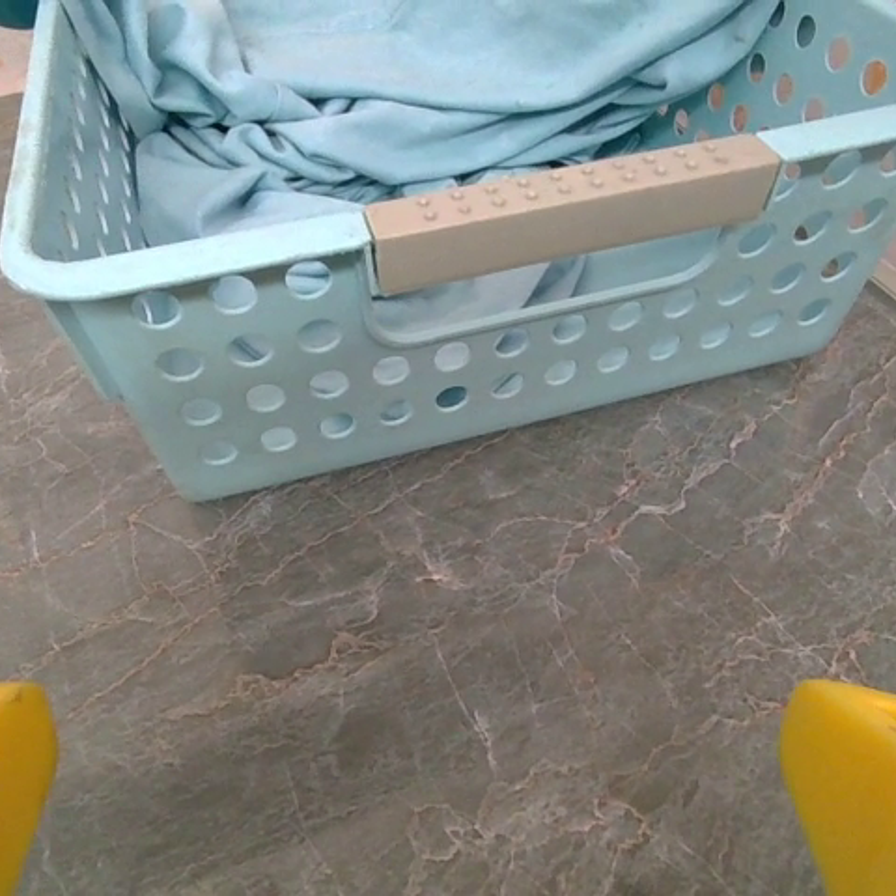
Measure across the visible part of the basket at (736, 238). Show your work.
Real size ≈ 19.6 cm
Opposite edges: (0, 250), (883, 250)
Apparent size = 883 − 0 = 883 px
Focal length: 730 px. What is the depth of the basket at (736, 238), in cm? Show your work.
Distance = focal length × real size / apparent size = 730 × 19.6 / 883 = 16.2 cm
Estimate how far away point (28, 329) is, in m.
0.246
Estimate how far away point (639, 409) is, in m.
0.209
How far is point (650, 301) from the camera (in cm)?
17.2
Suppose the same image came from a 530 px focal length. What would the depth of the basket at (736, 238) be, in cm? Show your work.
Distance = focal length × real size / apparent size = 530 × 19.6 / 883 = 11.8 cm
